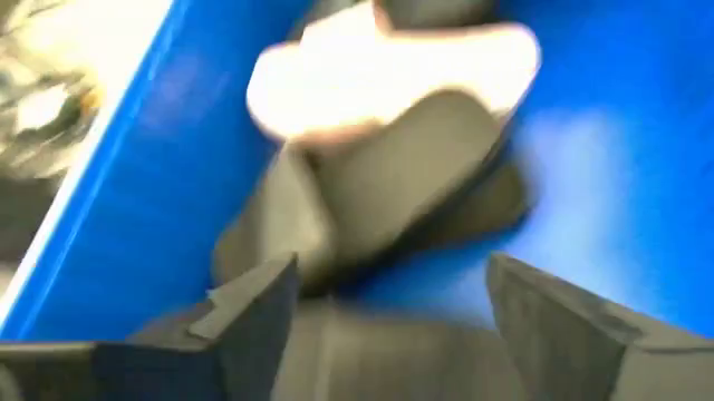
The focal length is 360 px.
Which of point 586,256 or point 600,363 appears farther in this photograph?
point 586,256

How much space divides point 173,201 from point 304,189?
10.7 cm

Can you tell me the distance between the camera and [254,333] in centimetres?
7.4

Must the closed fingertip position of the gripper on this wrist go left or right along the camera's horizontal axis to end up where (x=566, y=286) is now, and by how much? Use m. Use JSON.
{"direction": "right", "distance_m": 0.036}

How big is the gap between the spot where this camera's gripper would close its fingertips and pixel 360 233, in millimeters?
137

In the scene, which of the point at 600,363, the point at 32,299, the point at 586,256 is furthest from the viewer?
the point at 586,256

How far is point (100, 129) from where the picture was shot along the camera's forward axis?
238mm

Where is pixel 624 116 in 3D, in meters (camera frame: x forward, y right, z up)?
(0.285, 0.210, 0.070)

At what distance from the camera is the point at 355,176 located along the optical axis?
264mm

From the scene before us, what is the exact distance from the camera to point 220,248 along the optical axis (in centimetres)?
30.5

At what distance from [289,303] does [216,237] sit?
0.772 feet

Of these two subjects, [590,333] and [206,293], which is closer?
[590,333]

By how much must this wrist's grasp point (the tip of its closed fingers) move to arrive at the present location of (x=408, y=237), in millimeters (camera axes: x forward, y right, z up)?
(138, 23, -4)

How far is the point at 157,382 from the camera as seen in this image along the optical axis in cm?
4.5

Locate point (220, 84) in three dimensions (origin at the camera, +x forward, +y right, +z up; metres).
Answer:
(0.313, -0.122, 0.104)

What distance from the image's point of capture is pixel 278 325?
0.290 ft

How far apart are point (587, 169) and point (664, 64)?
0.10 meters

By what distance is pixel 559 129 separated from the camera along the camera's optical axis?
11.83 inches

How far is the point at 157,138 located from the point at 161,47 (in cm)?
7.0

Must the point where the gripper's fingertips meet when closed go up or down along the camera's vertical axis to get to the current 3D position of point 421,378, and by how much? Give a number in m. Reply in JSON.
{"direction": "down", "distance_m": 0.077}

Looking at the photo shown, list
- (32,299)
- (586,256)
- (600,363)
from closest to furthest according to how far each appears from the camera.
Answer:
1. (600,363)
2. (32,299)
3. (586,256)

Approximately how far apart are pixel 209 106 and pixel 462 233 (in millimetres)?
235

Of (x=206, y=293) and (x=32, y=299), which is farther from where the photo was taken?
(x=206, y=293)

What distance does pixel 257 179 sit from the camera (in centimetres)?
35.2

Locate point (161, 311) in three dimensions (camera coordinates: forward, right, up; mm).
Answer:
(263, -146, -79)

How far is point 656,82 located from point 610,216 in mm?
115

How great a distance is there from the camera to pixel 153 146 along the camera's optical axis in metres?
0.26
